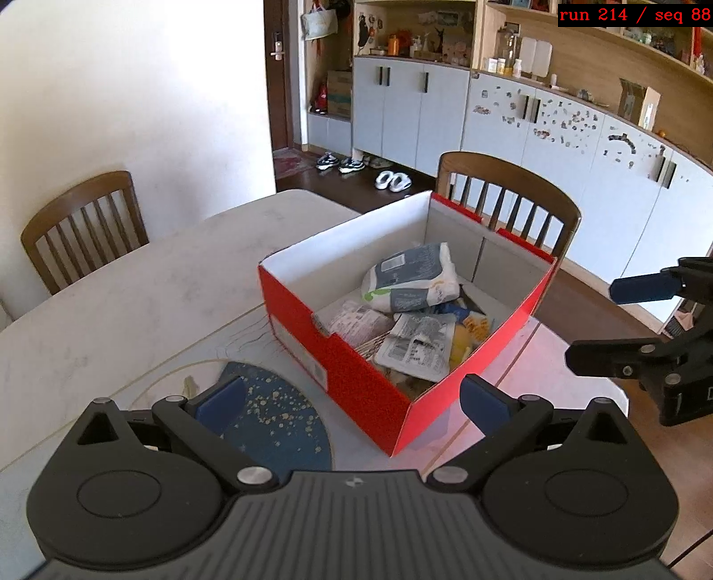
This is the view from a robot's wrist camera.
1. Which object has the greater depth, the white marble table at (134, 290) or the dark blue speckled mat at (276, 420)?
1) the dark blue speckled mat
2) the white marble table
2
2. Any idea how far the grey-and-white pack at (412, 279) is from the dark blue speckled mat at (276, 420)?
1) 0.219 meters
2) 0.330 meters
1
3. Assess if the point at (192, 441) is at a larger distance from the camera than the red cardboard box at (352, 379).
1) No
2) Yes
1
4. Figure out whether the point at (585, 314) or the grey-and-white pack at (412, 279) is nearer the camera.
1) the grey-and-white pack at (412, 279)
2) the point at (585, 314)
1
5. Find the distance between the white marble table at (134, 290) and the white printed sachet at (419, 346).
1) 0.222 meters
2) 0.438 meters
2
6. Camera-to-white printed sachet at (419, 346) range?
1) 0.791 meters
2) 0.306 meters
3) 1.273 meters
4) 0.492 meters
2
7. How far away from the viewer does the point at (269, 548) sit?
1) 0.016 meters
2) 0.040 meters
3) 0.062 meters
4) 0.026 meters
2
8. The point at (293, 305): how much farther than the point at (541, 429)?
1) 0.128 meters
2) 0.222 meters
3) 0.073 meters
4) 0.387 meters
2
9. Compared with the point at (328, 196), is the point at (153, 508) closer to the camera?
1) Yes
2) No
1
